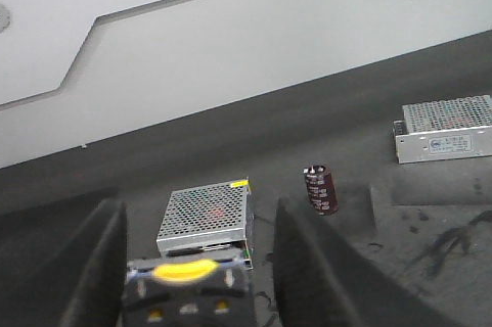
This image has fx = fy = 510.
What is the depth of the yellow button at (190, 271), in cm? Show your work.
Actual size ≈ 1.3 cm
Endpoints: (154, 276), (214, 268)
Size in the image = sqrt((214 - 154)^2 + (276 - 268)^2) = 61 px
Distance from the camera = focal length * actual size / size in the image = 510 * 1.3 / 61 = 10.9 cm
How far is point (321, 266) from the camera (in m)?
0.087
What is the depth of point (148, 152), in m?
0.887
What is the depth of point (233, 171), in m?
0.737
